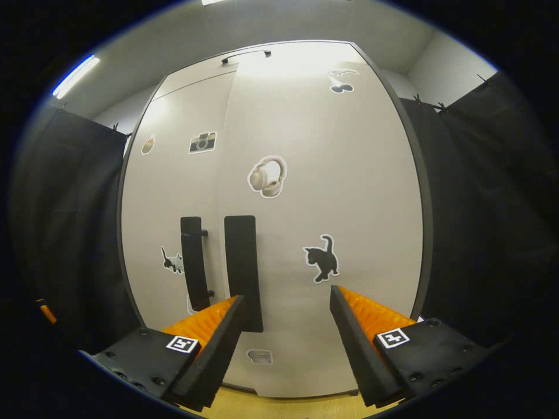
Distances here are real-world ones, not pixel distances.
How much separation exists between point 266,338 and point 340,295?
15.6 cm

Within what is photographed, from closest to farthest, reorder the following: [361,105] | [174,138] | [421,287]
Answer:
[421,287] → [361,105] → [174,138]

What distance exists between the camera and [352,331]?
78 millimetres

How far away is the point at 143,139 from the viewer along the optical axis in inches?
12.09

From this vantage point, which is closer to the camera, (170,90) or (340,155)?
(340,155)

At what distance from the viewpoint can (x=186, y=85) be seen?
0.320 m

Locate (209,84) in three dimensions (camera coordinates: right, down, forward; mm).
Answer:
(-156, -314, 301)

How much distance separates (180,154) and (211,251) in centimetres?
19.8

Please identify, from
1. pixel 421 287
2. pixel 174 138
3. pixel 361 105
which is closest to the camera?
pixel 421 287

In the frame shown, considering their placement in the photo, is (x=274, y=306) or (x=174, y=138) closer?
(x=274, y=306)

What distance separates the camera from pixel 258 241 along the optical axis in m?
0.219

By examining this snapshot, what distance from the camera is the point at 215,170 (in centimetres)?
26.5

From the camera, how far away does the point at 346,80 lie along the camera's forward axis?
237mm

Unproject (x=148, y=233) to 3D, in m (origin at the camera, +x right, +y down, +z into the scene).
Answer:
(-0.232, 0.046, 0.268)

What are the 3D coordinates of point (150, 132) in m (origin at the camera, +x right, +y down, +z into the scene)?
(-0.289, -0.198, 0.308)

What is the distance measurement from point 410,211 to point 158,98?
0.612 meters

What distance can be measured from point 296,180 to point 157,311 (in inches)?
14.32

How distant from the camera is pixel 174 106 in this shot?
308 mm

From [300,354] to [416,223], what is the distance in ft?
0.846

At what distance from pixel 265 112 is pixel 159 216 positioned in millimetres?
259

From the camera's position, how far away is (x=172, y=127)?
0.972ft

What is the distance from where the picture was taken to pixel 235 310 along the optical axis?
119mm

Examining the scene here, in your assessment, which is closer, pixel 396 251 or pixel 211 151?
pixel 396 251
